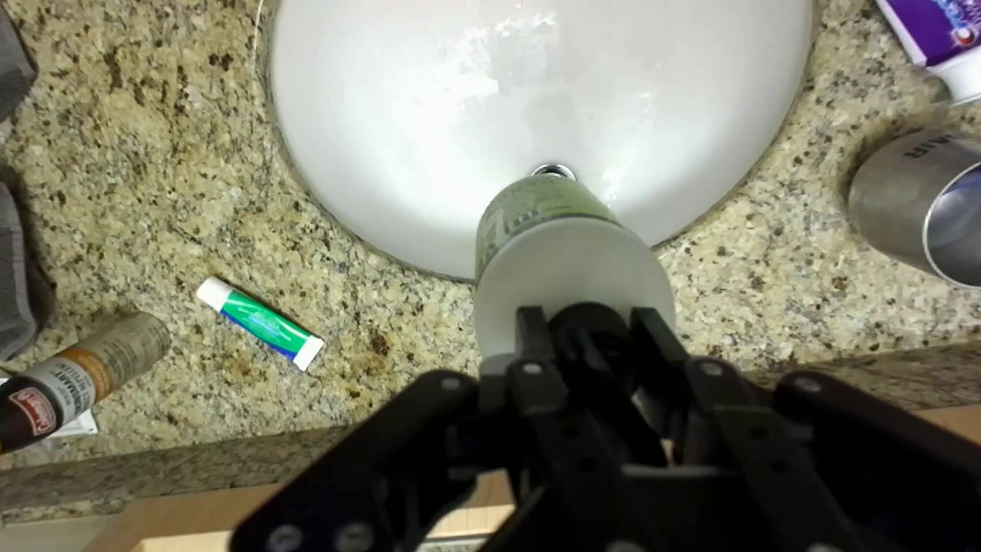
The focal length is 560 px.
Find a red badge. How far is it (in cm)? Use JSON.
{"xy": [34, 410], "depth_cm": 42.1}
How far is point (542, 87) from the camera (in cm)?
43.1
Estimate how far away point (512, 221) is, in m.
0.193
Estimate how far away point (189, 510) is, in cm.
47.3
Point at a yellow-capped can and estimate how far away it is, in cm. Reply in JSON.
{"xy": [96, 371], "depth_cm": 46.8}
